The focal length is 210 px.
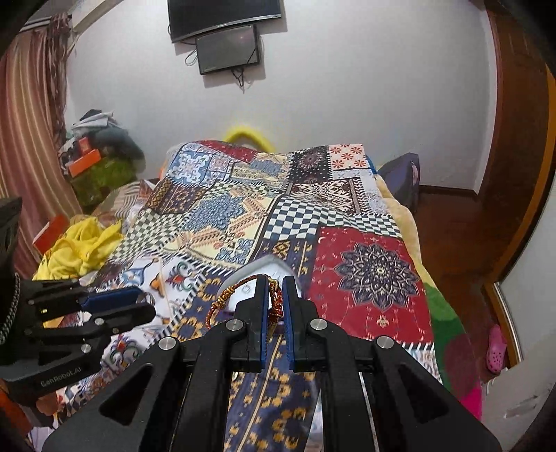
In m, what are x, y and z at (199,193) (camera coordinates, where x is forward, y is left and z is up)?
(0.573, 0.199, 0.102)

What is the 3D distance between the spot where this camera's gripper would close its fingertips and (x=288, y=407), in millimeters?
121

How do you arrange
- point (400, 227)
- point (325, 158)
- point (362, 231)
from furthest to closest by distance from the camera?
point (325, 158) → point (400, 227) → point (362, 231)

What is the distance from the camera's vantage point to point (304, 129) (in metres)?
1.291

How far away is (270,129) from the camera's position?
132.2cm

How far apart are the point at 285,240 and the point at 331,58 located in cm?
128.0

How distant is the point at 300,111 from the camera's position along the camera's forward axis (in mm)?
1221

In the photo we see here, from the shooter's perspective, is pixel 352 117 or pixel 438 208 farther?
pixel 438 208

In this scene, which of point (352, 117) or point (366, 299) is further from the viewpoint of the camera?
point (352, 117)

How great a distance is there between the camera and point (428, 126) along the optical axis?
1095 mm

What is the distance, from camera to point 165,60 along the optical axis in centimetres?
101.5

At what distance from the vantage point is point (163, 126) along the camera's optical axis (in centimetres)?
134.1

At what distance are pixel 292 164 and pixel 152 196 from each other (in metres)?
0.493

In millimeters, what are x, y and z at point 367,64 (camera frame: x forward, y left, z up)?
(935, -603, 1030)

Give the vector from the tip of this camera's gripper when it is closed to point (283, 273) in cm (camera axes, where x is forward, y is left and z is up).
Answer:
(12.0, -1.3, -1.5)

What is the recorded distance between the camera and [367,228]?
35.8 centimetres

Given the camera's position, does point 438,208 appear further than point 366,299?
Yes

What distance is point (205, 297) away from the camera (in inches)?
10.54

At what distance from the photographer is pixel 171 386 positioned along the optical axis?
1.97 inches

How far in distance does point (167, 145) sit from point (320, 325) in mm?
1743

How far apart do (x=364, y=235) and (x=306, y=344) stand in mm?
286

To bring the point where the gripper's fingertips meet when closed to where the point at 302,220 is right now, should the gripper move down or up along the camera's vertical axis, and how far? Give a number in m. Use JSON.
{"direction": "up", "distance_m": 0.052}

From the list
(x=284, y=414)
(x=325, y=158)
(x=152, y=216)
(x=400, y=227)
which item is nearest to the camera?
(x=284, y=414)

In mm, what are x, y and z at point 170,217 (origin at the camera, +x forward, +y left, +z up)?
(517, 261, 32)

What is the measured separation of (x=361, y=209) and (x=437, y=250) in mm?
995

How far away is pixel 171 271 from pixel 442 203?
1901mm

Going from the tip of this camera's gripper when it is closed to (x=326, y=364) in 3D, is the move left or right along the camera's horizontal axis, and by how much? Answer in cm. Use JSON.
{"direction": "right", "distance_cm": 1.7}
